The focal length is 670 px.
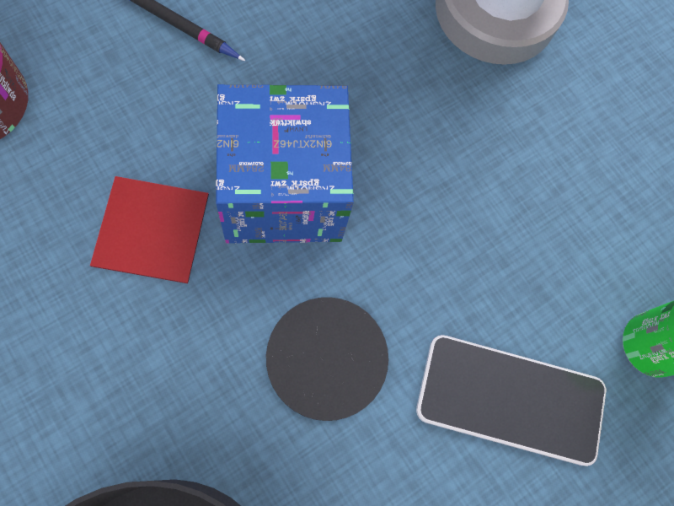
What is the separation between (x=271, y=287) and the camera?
53.4cm

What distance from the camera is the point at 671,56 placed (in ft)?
2.068

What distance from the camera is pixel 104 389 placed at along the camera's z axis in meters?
0.501

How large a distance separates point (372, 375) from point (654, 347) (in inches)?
8.28

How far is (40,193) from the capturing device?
0.540 m

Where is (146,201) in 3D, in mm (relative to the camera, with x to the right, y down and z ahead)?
(-154, -42, 542)

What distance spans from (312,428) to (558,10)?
16.36 inches

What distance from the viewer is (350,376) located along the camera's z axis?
1.691ft

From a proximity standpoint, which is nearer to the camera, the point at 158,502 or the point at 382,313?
the point at 158,502

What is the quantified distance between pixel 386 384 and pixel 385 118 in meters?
0.229

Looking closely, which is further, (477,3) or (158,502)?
(477,3)

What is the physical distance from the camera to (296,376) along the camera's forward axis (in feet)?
1.680

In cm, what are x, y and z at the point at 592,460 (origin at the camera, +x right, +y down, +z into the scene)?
(19.4, 15.7, 50.9)

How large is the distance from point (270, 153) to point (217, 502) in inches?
9.03

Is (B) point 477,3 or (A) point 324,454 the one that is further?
(B) point 477,3

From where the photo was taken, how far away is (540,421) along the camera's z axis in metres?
0.514

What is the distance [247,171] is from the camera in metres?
0.462
